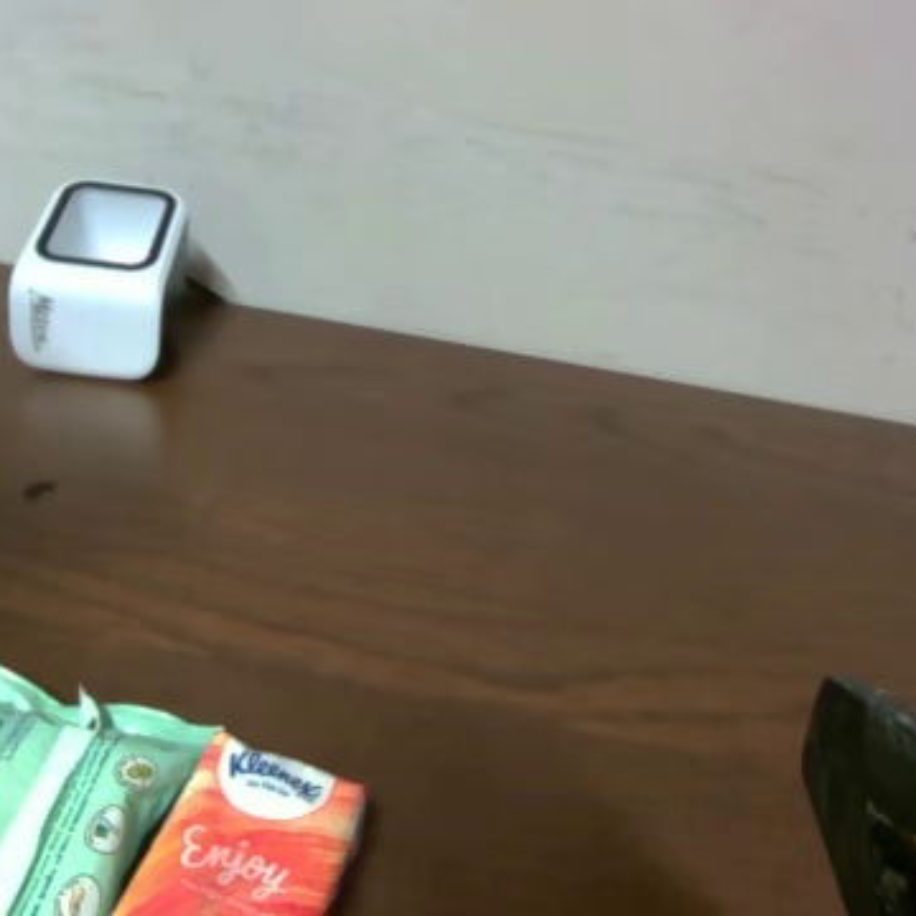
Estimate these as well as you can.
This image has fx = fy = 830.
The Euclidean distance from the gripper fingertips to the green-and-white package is 17.1 cm.
